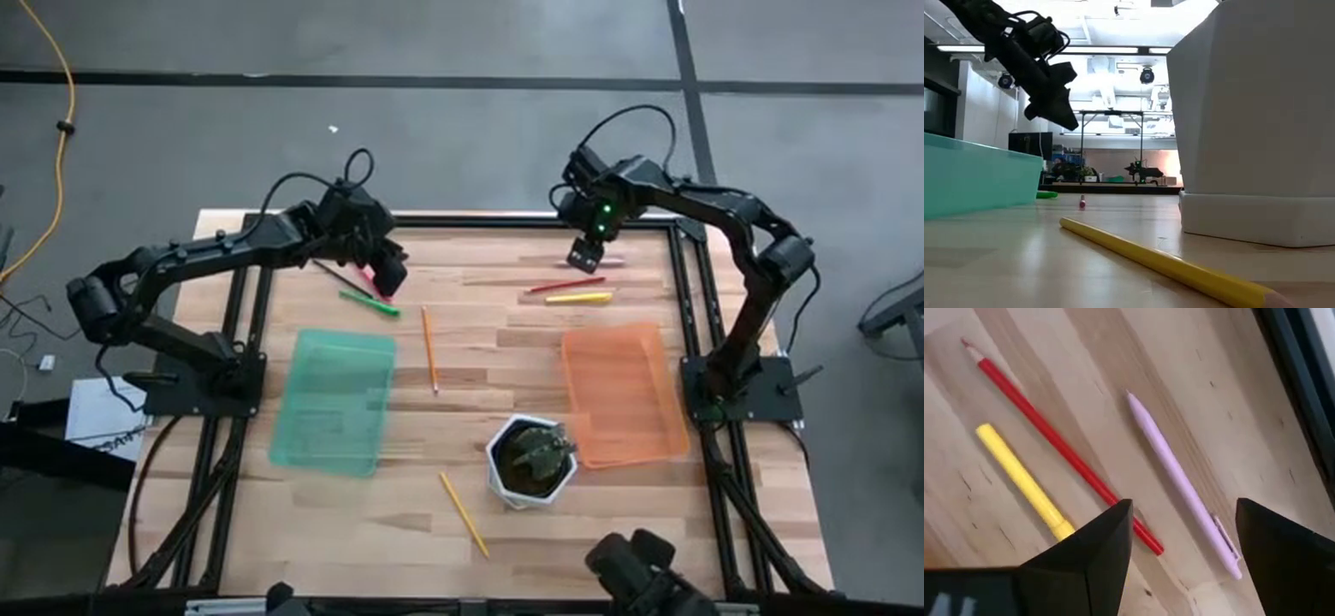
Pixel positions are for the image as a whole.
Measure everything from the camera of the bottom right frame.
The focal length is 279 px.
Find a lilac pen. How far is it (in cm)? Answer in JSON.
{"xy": [1182, 483], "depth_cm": 18.1}
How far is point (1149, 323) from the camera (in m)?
0.163
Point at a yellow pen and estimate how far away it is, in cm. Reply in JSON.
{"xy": [1024, 483], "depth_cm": 17.0}
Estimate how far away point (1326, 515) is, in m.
0.198
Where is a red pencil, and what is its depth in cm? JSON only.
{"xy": [1058, 445], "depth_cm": 17.0}
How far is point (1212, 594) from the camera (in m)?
0.205
